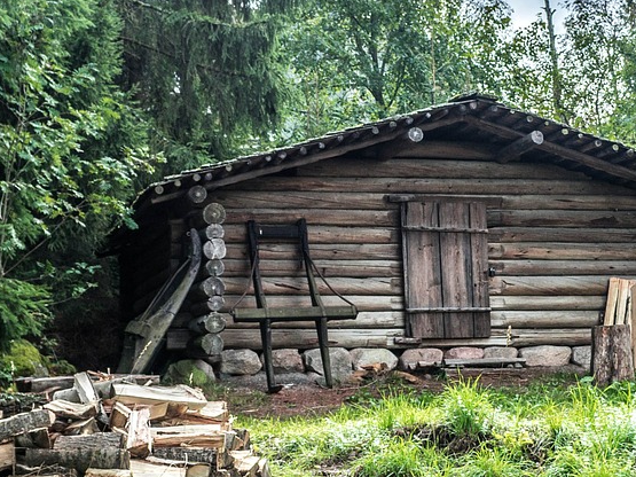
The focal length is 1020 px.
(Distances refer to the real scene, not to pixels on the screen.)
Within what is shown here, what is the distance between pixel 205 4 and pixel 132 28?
1.72m

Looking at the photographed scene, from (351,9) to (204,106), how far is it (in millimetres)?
8077

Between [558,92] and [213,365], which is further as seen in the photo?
[558,92]

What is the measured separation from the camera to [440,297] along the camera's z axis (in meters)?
13.8

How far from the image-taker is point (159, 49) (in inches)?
707

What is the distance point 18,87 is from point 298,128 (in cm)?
1700

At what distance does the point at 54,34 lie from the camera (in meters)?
12.2

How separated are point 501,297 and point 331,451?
283 inches

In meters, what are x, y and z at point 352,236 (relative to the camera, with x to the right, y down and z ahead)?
(0.47, -0.03, 13.59)

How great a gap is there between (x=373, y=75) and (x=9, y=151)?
1582 centimetres

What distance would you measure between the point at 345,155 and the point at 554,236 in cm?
322

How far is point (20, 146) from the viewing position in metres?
10.8

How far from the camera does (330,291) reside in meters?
13.4

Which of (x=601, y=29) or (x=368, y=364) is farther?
(x=601, y=29)

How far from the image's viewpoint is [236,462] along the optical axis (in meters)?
6.09

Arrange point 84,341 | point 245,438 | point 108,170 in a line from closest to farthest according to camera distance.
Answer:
point 245,438 → point 108,170 → point 84,341

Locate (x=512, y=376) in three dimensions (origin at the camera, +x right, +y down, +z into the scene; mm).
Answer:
(2585, 1828, 13369)

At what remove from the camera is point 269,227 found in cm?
1321

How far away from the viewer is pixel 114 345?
58.9ft

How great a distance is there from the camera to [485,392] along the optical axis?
25.4 feet

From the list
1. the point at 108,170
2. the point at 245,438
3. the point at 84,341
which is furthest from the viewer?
the point at 84,341

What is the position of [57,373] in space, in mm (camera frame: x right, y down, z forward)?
(-3186, 1651, 12980)

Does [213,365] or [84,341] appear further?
[84,341]
